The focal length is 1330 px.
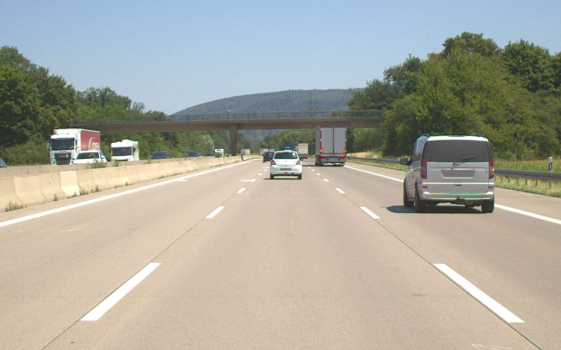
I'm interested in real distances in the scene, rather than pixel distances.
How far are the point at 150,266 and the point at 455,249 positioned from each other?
207 inches

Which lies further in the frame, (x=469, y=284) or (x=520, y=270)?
(x=520, y=270)

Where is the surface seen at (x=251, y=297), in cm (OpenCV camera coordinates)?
(-31, 126, 1372)

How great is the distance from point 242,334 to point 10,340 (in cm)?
188

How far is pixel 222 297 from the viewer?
45.4 feet

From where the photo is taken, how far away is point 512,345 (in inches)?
411

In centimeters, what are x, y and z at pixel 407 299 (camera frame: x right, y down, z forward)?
(131, 128, 1367)

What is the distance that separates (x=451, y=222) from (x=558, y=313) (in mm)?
15436

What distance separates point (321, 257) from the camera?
62.4 ft

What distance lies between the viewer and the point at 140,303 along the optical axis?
43.5ft

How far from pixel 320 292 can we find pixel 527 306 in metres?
2.36

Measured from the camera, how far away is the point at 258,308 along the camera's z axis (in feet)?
42.3

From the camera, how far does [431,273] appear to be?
16.5 m

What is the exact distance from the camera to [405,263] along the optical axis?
17.9m

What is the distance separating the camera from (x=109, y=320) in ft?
39.0

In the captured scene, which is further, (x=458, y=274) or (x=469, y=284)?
(x=458, y=274)

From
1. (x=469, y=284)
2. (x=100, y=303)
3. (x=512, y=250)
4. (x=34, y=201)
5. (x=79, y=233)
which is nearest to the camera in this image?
(x=100, y=303)

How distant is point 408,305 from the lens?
13.1 meters

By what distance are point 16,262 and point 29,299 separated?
4.65 metres

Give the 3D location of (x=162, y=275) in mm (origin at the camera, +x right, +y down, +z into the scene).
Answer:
(-1431, 1213, 16104)

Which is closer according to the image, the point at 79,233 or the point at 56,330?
the point at 56,330

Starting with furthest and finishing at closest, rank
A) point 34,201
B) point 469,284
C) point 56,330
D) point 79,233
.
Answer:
1. point 34,201
2. point 79,233
3. point 469,284
4. point 56,330

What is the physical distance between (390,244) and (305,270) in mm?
4845
